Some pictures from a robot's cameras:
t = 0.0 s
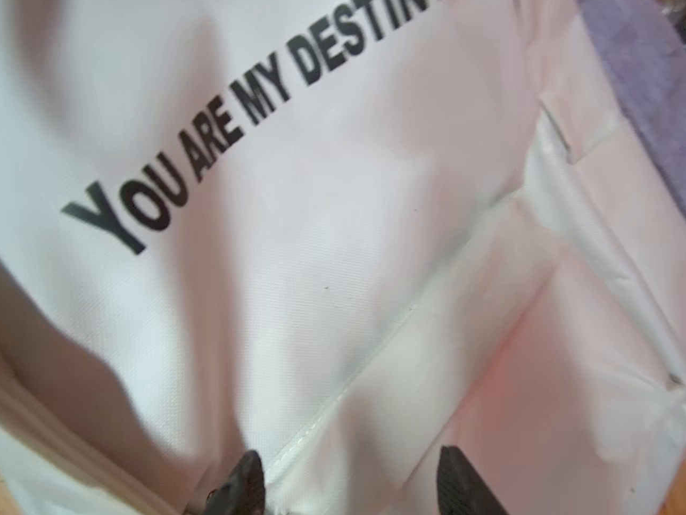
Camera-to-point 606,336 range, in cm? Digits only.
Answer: 21.1
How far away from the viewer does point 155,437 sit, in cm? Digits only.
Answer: 13.2
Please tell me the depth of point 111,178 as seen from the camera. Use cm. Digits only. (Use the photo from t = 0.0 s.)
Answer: 11.6
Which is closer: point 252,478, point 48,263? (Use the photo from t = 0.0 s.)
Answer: point 252,478
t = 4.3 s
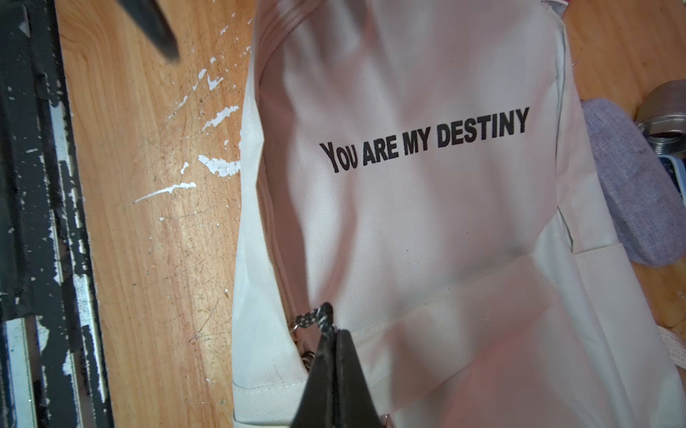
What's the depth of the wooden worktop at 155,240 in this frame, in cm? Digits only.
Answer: 20.3
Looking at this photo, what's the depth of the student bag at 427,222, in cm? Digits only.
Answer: 18.5
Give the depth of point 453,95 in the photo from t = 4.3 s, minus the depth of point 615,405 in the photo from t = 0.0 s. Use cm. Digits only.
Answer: -2.9
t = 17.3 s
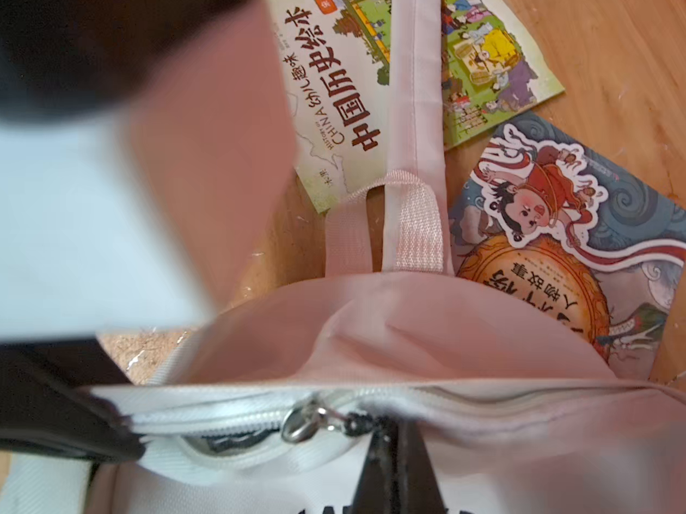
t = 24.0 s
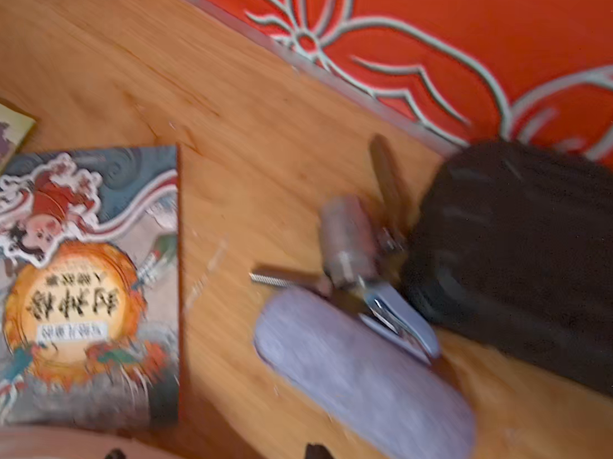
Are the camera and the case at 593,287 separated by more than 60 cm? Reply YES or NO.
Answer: NO.
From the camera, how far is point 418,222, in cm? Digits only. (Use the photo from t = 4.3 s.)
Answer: 18.3
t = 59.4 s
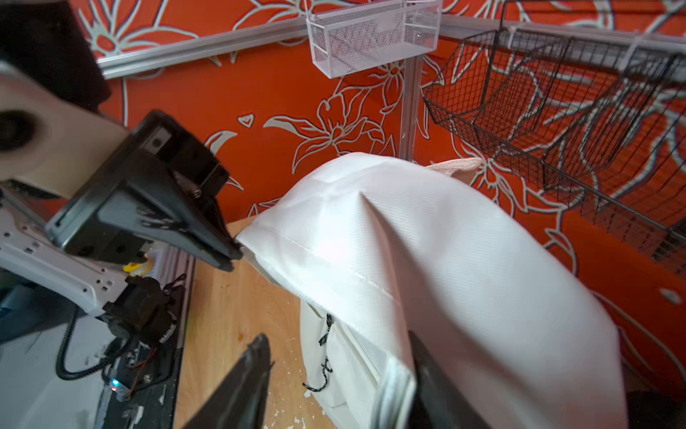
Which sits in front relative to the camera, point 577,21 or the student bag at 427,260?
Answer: student bag at 427,260
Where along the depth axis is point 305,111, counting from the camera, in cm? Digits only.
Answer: 67.7
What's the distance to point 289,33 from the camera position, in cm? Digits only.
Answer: 54.6
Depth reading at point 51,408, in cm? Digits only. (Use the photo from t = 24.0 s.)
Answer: 23.8
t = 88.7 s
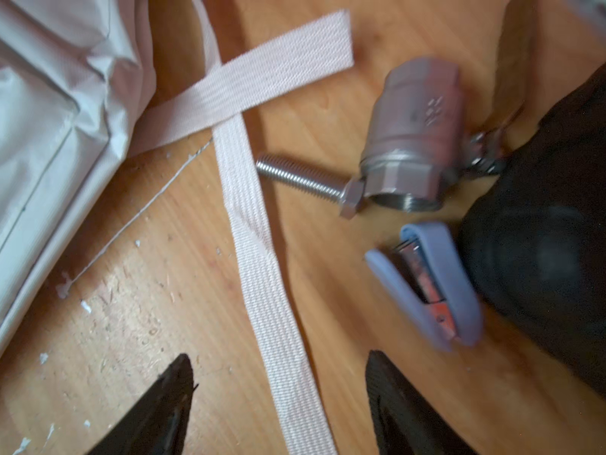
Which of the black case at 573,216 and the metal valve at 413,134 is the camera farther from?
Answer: metal valve
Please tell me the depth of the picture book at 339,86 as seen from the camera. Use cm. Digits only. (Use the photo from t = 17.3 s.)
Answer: 28.4
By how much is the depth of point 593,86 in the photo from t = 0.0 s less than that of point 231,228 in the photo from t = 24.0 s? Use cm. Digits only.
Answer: 13.0
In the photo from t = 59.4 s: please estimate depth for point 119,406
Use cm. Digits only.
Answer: 43.0
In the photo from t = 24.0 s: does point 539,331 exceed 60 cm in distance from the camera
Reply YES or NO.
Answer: NO.
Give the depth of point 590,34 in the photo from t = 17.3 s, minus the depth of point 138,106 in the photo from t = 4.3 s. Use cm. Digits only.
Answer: 8.8
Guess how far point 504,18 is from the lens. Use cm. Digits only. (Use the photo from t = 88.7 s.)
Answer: 16.3
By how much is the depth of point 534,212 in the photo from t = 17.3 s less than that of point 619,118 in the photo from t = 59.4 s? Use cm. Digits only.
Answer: 7.0
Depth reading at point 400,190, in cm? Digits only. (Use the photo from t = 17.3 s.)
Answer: 24.1
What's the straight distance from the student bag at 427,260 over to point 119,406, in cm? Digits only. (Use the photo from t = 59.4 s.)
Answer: 61.6
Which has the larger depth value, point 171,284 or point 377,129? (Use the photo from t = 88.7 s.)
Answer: point 171,284
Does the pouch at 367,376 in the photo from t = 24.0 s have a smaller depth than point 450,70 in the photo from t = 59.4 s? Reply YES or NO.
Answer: YES.
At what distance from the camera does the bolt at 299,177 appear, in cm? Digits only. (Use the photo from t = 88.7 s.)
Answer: 15.0
